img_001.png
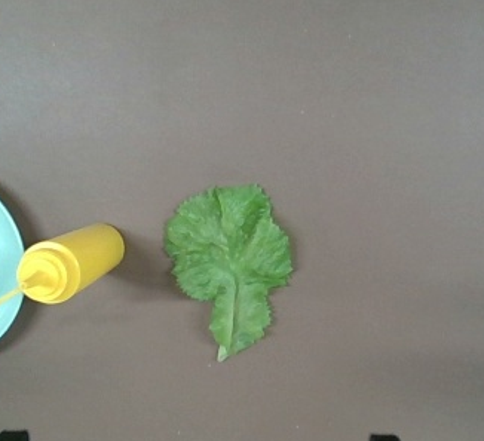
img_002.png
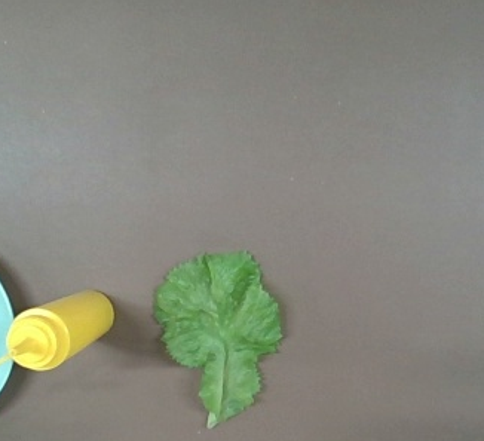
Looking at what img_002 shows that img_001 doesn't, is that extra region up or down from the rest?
up

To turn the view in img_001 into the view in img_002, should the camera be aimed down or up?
up

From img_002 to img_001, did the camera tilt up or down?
down

